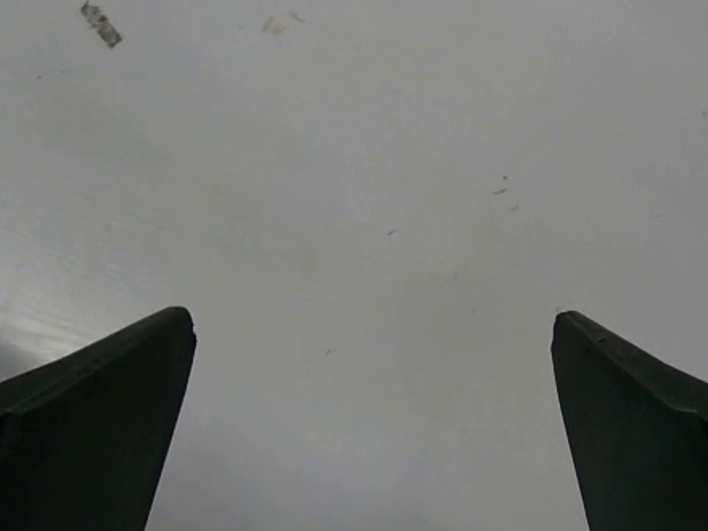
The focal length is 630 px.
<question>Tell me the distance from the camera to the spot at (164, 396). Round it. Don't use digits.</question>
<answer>fourteen centimetres</answer>
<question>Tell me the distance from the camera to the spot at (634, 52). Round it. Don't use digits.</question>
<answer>forty-six centimetres</answer>
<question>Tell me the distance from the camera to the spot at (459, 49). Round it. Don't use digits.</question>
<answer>forty-two centimetres</answer>
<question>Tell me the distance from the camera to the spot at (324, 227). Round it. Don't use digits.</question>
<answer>thirty-seven centimetres</answer>
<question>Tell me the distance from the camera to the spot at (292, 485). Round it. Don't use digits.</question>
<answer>thirty-three centimetres</answer>
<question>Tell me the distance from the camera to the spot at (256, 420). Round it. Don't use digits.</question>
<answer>thirty-three centimetres</answer>
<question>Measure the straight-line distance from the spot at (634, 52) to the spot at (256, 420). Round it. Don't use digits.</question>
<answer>thirty-eight centimetres</answer>
